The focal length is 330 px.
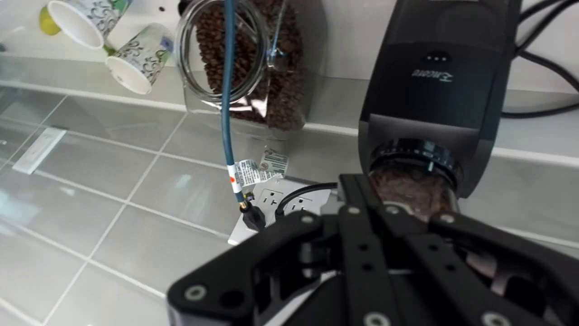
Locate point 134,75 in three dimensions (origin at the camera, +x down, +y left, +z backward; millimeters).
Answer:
(-163, 290, -610)

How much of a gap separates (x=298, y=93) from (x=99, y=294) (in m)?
0.417

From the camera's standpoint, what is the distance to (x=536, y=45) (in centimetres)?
40.0

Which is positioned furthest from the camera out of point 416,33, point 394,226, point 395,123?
point 416,33

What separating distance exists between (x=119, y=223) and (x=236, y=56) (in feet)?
1.136

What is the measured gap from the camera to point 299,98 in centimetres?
46.1

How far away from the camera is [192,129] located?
636mm

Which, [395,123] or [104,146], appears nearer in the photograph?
[395,123]

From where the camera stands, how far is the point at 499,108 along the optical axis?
10.39 inches

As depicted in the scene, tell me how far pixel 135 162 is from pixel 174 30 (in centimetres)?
26.4

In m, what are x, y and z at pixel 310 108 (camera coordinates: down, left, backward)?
(-0.093, -0.030, -0.550)

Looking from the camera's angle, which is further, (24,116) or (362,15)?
(24,116)

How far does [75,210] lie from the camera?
0.614 metres

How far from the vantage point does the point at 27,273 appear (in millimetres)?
562

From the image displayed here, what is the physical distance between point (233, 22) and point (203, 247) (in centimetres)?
31.6

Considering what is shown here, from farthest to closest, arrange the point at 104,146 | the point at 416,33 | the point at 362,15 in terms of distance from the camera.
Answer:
1. the point at 104,146
2. the point at 362,15
3. the point at 416,33

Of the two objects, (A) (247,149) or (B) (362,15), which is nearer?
(B) (362,15)

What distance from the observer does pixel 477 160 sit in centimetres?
27.5

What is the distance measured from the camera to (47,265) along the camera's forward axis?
1.833ft

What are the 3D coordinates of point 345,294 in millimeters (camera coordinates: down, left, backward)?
(31, -13, -78)

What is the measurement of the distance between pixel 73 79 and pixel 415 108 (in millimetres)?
917

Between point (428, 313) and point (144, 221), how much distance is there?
21.48 inches

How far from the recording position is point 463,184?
291mm
